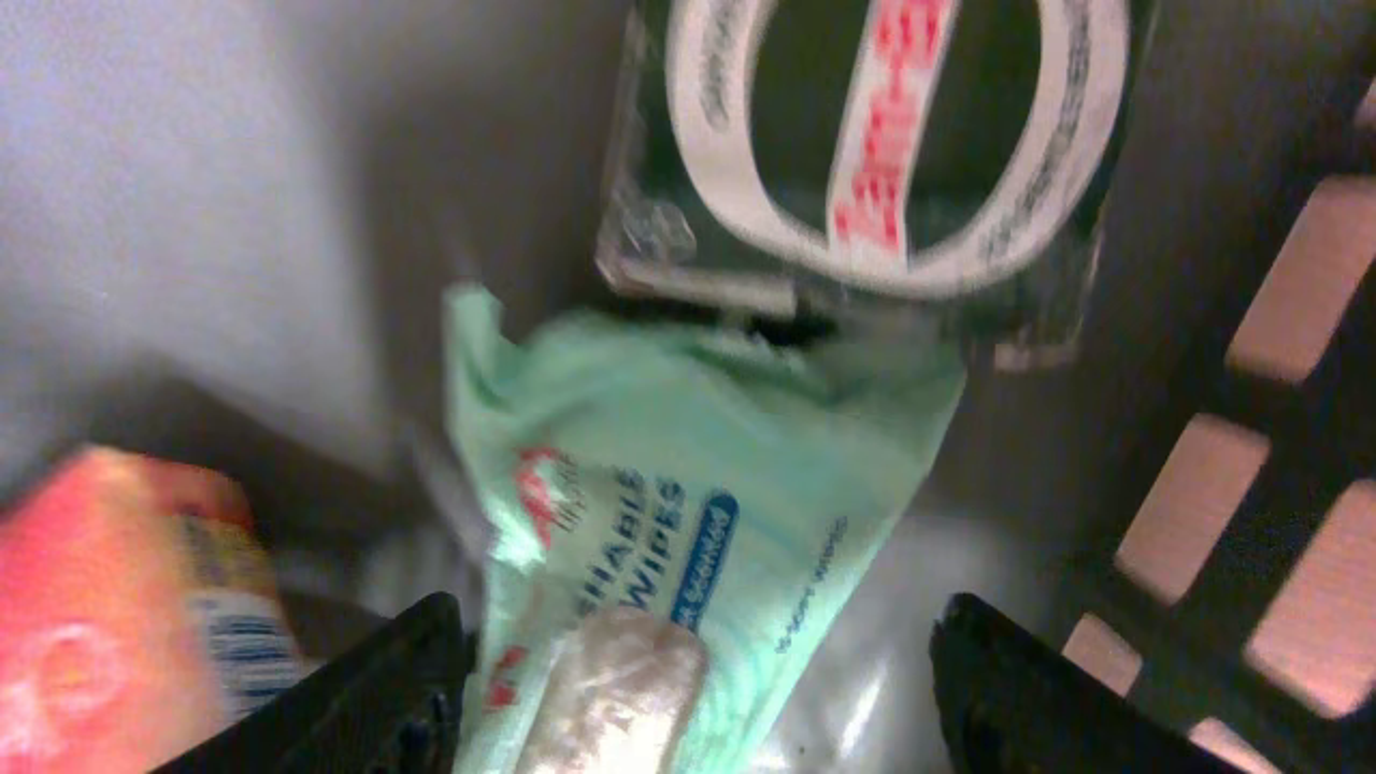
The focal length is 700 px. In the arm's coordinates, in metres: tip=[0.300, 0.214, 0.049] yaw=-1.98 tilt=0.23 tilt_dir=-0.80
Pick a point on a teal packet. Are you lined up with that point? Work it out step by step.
Teal packet: at (699, 463)
Going straight down, the gripper lands at: (685, 627)
Gap right in the picture ~ 0.003 m
Gap up in the picture ~ 0.022 m
Picture right, in the arm's axes = (cos(yaw), sin(yaw)) = (cos(-1.98), sin(-1.98)) = (-0.398, -0.917)
Picture up, in the arm's axes = (-sin(yaw), cos(yaw)) = (0.917, -0.398)
Move = gap right * picture right + gap up * picture up = 0.003 * (-0.398, -0.917) + 0.022 * (0.917, -0.398) = (0.019, -0.012) m
Target = tip + move = (0.300, 0.214) + (0.019, -0.012) = (0.319, 0.202) m
Distance to move = sqrt(0.019**2 + (-0.012)**2) = 0.022 m
Lined up (within 0.02 m)? 0.022 >= 0.02, so no
